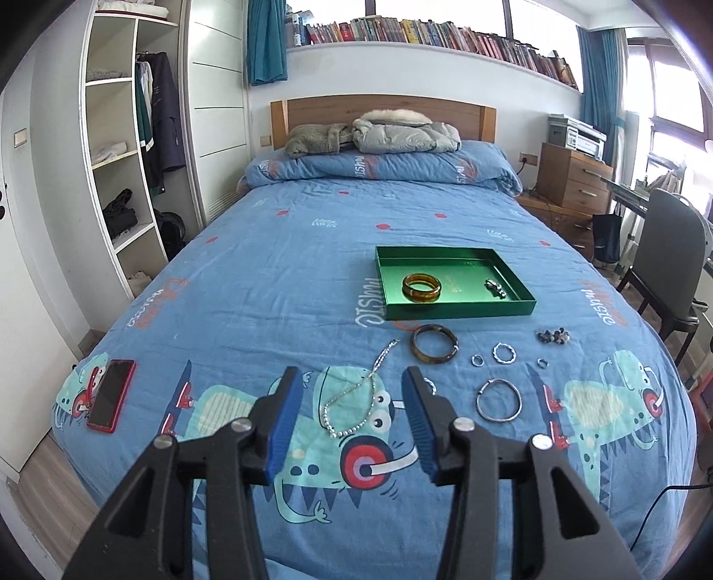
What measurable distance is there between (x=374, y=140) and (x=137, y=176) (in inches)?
46.69

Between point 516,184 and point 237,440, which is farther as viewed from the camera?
point 516,184

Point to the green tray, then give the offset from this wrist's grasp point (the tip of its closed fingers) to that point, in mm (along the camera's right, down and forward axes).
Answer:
(459, 308), offset (183, -21, 316)

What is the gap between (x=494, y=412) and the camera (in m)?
0.312

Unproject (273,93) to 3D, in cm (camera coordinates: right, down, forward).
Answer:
(-57.1, -148.0, 148.9)

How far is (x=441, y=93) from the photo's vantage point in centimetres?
140.9

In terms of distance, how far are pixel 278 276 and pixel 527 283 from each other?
57.5cm

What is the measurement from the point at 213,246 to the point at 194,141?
881mm

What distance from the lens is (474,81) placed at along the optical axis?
1311mm

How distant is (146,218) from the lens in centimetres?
99.5

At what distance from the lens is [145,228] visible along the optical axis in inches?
38.30

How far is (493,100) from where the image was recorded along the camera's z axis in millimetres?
1368

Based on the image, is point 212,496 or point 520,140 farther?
point 520,140

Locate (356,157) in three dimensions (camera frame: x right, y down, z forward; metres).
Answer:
(0.019, -0.745, 1.288)

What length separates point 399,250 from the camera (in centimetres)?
61.7

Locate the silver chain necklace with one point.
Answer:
[357, 402]

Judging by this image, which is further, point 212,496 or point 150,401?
point 150,401

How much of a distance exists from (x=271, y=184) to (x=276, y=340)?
1.178 metres

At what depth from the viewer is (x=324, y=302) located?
1.648ft
